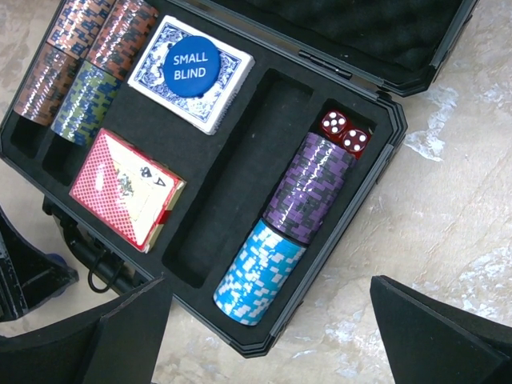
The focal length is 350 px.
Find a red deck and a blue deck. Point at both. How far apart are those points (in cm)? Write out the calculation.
Red deck: pixel (128, 187), depth ≈ 27.8 cm
Blue deck: pixel (223, 72), depth ≈ 26.1 cm
Gap across the image ≈ 11.7 cm
Depth gap = 27.8 - 26.1 = 1.7 cm
Total distance = √(gap across the image² + depth gap²) = √(11.7² + 1.7²) = 11.8 cm
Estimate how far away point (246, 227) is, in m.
0.255
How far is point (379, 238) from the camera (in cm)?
27.9
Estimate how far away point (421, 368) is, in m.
0.095
